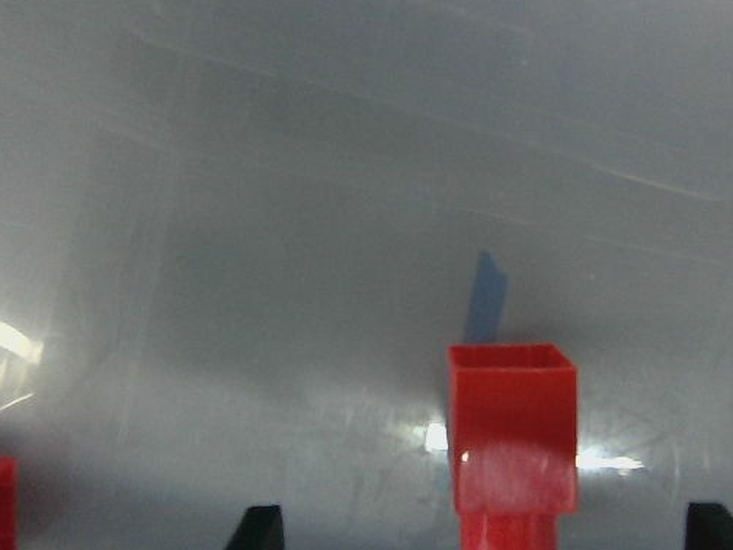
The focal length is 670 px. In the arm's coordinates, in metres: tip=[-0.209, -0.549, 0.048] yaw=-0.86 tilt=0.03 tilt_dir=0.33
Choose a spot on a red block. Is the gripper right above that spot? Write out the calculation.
Red block: pixel (514, 392)
Spot straight below the gripper: (485, 501)
Gap right in the picture ≈ 0.008 m
Gap up in the picture ≈ 0.028 m
Picture right, in the arm's axes = (cos(yaw), sin(yaw)) = (cos(-0.86), sin(-0.86)) = (0.652, -0.758)
Picture up, in the arm's axes = (-sin(yaw), cos(yaw)) = (0.758, 0.652)
Move = gap right × picture right + gap up × picture up = 0.008 × (0.652, -0.758) + 0.028 × (0.758, 0.652) = (0.026, 0.012) m
Target = tip + move = (-0.209, -0.549) + (0.026, 0.012) = (-0.183, -0.537) m
Distance to move = √(0.026² + 0.012²) = 0.029 m
Lined up (within 0.02 m)? 0.029 ≥ 0.02, so no
